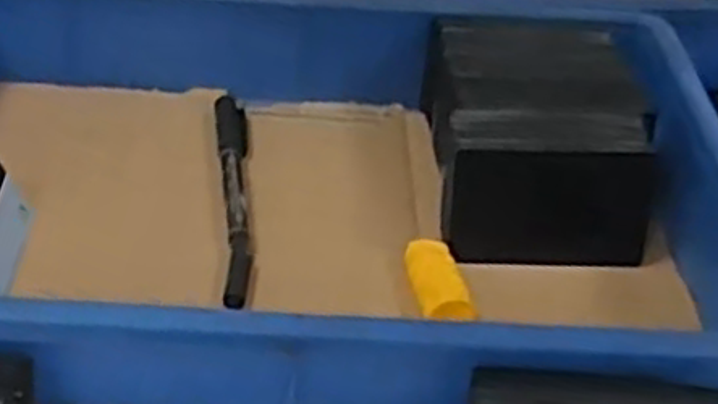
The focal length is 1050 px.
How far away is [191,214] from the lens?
46.9 centimetres

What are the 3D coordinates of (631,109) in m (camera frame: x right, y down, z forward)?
(0.120, -0.041, 0.483)

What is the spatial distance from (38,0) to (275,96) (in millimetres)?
132

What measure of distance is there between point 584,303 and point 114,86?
265 mm

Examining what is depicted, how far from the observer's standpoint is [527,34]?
0.528 metres

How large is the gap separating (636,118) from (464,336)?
0.526ft

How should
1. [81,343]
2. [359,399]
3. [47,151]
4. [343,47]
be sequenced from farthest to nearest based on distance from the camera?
[343,47]
[47,151]
[359,399]
[81,343]

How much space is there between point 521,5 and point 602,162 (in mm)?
134

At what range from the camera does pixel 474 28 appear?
0.526 m

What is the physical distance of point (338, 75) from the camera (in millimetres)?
559

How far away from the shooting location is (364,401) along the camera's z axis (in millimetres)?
393

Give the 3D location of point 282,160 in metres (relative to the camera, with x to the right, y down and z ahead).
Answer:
(-0.038, -0.020, 0.512)

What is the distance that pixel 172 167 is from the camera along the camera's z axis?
49.5cm

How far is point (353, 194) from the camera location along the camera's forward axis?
0.502 m

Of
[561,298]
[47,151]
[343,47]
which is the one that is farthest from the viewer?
[343,47]

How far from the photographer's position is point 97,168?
0.487m

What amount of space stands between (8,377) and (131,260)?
95mm

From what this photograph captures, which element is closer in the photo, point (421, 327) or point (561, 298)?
point (421, 327)

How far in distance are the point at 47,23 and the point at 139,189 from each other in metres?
0.110

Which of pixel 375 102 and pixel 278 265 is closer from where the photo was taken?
pixel 278 265

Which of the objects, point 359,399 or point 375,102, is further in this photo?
point 375,102

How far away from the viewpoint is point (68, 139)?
1.648ft

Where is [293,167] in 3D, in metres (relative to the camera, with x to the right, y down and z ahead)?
(-0.032, -0.017, 0.510)
